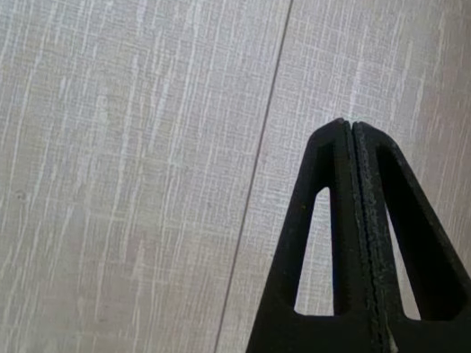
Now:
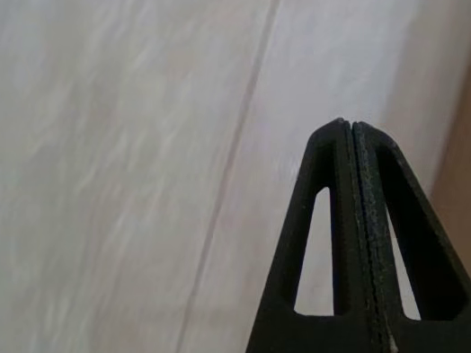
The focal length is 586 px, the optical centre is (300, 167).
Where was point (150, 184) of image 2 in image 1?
out of view
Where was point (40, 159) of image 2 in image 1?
out of view
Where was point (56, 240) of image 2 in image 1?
out of view
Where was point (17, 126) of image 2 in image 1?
out of view
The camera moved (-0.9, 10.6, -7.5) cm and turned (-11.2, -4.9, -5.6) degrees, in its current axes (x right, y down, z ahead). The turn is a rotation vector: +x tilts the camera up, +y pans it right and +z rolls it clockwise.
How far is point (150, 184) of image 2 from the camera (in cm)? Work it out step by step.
Match in image 1: out of view, so can't triangulate
Estimated depth ≈ 34.0 cm
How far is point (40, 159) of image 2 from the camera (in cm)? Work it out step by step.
Match in image 1: out of view, so can't triangulate
Estimated depth ≈ 32.0 cm
